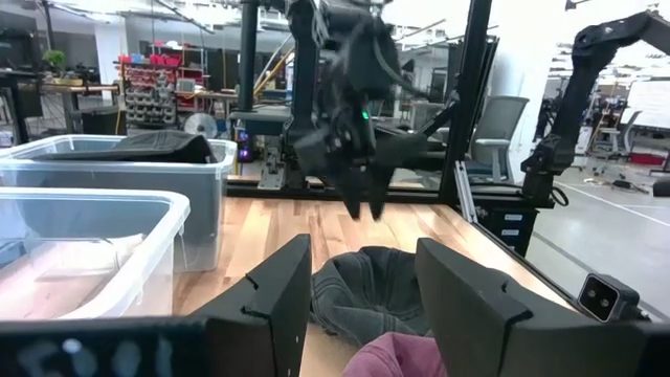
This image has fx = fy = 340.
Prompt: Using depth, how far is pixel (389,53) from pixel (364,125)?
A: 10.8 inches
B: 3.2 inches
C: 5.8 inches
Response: B

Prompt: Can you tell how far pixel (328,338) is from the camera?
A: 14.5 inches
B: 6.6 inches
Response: A

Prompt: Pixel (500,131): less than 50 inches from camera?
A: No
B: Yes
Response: A

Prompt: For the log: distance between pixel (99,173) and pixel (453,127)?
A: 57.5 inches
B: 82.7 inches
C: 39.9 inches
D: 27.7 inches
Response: D

